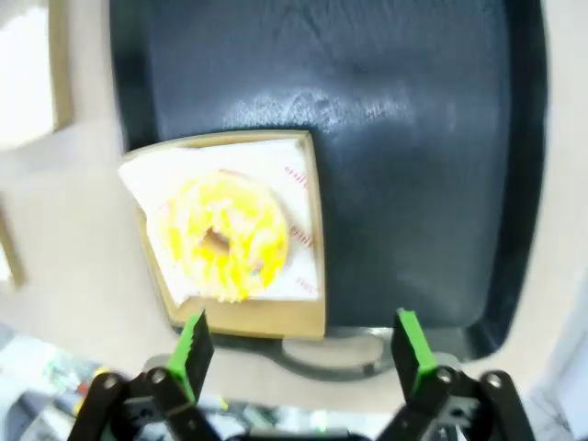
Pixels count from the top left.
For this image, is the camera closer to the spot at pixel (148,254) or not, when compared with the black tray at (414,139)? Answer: nope
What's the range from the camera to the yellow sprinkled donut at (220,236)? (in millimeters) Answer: roughly 216 millimeters
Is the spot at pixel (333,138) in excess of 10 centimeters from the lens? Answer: yep
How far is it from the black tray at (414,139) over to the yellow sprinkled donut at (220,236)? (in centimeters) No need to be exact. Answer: roughly 14 centimeters
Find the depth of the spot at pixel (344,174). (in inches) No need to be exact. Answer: roughly 9 inches
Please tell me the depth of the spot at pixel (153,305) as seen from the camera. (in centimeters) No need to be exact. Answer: roughly 31 centimeters
